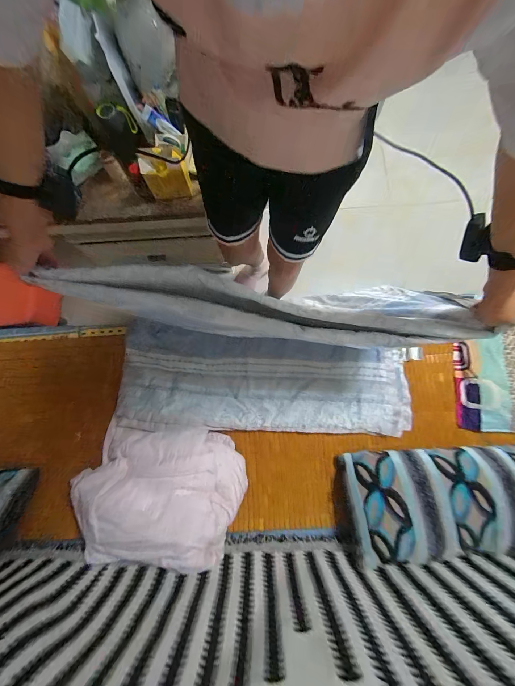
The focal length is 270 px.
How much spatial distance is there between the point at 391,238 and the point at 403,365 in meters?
0.834

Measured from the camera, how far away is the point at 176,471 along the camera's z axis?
2.526 ft

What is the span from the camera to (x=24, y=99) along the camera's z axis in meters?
0.350

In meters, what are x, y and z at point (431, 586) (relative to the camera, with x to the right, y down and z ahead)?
(0.415, 0.580, 0.632)

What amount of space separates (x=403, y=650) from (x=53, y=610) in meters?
0.745

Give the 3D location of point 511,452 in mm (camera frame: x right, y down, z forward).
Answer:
(748, 322, 780)

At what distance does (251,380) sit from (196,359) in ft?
0.724

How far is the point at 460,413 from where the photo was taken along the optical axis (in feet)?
2.906

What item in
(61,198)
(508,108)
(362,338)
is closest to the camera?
(508,108)

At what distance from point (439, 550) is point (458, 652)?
0.249 m

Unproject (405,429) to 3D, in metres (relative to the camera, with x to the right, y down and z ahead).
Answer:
(0.495, 0.288, 0.885)

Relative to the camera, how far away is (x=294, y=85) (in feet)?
0.883

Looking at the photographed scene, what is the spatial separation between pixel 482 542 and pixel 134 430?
103.0 cm

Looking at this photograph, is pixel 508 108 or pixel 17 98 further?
pixel 17 98

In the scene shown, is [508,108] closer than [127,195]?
Yes

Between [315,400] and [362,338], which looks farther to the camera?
[315,400]

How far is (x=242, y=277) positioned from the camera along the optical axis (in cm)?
122.9

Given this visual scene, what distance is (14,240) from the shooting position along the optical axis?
1.427 ft

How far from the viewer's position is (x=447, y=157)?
67.8 centimetres

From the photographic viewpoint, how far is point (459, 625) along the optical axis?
52.5 centimetres

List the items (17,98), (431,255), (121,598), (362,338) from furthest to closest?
1. (431,255)
2. (121,598)
3. (362,338)
4. (17,98)

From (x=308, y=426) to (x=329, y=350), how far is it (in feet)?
0.856

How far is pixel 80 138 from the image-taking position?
817mm
